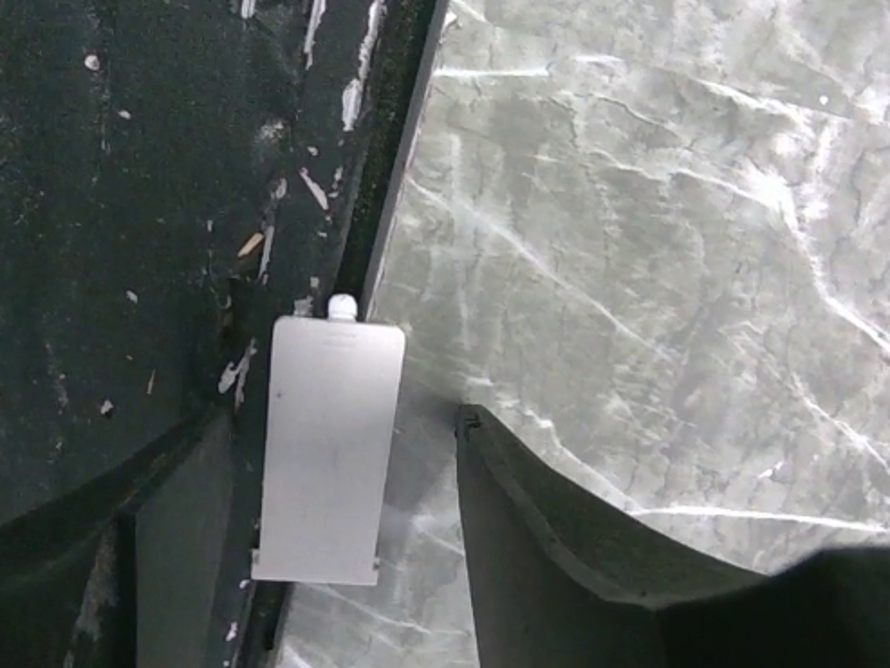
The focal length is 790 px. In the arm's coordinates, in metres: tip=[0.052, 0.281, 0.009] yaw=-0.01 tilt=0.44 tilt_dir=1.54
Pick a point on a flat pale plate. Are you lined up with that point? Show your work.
Flat pale plate: pixel (324, 488)
Where the gripper would land: (339, 416)
Error right in the image: about -0.003 m
Error up in the image: about -0.017 m
Image right, in the arm's axes = (cos(yaw), sin(yaw)) = (cos(-0.01), sin(-0.01)) = (1.000, -0.010)
Image up, in the arm's axes = (-sin(yaw), cos(yaw)) = (0.010, 1.000)
Move = error right * image right + error up * image up = -0.003 * (1.000, -0.010) + (-0.017) * (0.010, 1.000) = (-0.003, -0.017) m
Goal = tip + move = (0.052, 0.281) + (-0.003, -0.017) = (0.049, 0.264) m
Length of the move = sqrt((-0.003)^2 + (-0.017)^2) = 0.017 m
Lined up (within 0.02 m)? 0.017 < 0.02, so yes
